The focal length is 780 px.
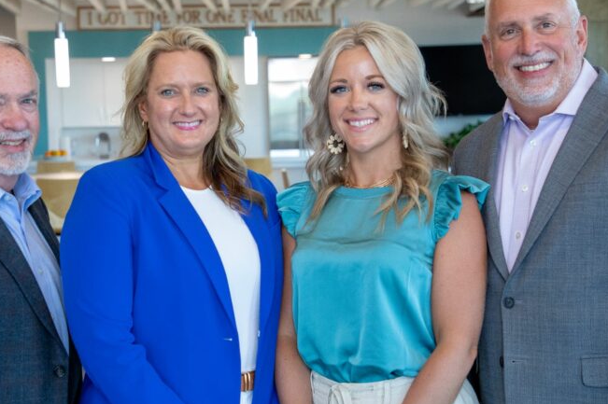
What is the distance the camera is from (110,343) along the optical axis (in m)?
1.74

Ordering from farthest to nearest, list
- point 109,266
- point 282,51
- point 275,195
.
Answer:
point 282,51 → point 275,195 → point 109,266

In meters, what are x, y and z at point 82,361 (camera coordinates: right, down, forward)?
(-0.51, 0.37, 1.80)

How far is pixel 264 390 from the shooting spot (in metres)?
1.97

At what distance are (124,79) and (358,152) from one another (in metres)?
0.65

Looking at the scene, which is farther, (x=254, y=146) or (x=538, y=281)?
(x=254, y=146)

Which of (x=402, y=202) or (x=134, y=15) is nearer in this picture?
(x=402, y=202)

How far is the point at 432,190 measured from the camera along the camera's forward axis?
6.30 ft

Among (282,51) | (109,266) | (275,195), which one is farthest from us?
(282,51)

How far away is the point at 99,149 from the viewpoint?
13775 mm

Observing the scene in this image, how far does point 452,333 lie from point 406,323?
0.37ft

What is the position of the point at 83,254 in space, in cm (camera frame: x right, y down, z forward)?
(-50, 12, 177)

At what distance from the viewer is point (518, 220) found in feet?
6.38

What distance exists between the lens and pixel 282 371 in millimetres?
1997

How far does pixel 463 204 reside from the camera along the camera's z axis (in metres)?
1.90

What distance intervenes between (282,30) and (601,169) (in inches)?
484

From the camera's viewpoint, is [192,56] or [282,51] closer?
[192,56]

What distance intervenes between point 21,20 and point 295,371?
1294 cm

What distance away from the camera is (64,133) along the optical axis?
45.2 feet

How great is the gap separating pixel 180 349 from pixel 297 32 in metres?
12.3

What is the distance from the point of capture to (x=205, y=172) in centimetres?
209

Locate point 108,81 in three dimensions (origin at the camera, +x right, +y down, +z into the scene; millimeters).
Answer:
(-3470, -2142, 13757)

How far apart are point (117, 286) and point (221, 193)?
42cm
